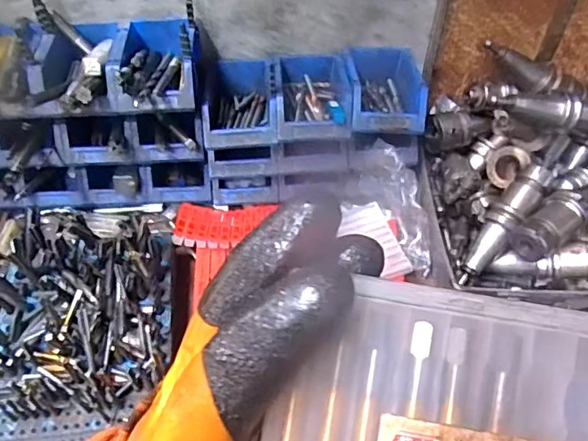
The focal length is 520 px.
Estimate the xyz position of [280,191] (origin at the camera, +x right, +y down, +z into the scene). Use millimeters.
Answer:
(-23, -47, 839)

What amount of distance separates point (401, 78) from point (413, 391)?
745 mm

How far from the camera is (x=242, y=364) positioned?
5.58 inches

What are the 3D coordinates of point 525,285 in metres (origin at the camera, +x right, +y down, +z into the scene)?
(0.298, 0.084, 0.686)

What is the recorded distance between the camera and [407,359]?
0.165m

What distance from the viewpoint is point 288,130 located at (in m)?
0.752

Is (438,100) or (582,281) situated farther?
(438,100)

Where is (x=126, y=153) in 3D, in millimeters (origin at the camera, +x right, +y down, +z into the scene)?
(-254, -101, 771)

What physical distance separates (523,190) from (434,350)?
616mm

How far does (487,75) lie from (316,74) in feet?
0.905

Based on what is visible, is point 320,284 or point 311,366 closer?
point 320,284

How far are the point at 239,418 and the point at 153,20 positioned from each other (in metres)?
0.737

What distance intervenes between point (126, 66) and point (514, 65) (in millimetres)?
558

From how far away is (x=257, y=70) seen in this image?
811 millimetres

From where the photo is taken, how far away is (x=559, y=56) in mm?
831

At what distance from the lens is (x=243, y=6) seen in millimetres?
750

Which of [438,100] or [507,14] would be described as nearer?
[507,14]

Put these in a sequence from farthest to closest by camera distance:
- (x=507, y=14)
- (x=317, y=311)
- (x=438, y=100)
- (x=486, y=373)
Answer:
1. (x=438, y=100)
2. (x=507, y=14)
3. (x=486, y=373)
4. (x=317, y=311)

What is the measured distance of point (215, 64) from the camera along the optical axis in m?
0.802

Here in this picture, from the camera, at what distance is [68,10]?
2.392 ft

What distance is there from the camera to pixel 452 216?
84.1cm

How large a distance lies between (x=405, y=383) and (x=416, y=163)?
66.7 cm

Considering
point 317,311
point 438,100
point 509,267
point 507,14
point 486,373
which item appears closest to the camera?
point 317,311
